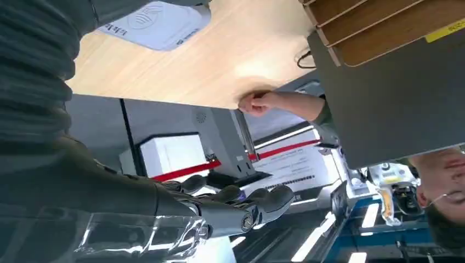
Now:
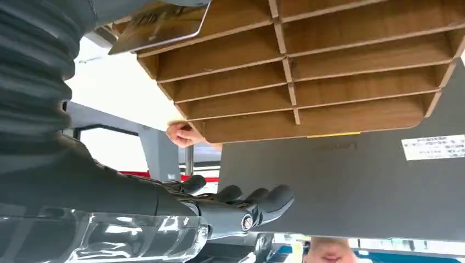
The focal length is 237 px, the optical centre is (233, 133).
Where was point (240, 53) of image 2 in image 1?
out of view
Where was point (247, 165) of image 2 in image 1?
[363, 95]
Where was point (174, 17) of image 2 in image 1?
out of view
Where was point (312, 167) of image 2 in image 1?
[451, 67]
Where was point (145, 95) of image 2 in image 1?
[221, 70]
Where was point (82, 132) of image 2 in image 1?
[143, 147]
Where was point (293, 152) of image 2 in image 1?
[416, 61]
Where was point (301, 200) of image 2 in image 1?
[450, 106]
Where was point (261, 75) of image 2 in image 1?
out of view
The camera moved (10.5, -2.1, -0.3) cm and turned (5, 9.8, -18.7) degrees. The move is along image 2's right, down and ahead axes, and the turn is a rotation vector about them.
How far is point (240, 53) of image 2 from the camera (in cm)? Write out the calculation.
Same point in image 1: out of view, so can't triangulate
Depth by eye: about 16.0 cm
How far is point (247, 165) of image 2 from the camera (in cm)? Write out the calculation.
Same point in image 1: (363, 95)
Lens distortion: small
Corrected for the turn = (363, 95) rotated by (-5, -9.8, 18.7) degrees = (316, 152)
Parallax in x = 316 - 247 = 69 px
Pixels from centre = 316 - 233 = 83 px
Depth = (focal length * move right - pixels from centre * move ahead) / parallax = (237 * 10.5 - 83 * (-0.3)) / 69 = (2488.5 - (-24.9)) / 69 = 2513.4 / 69 = 36.4 cm
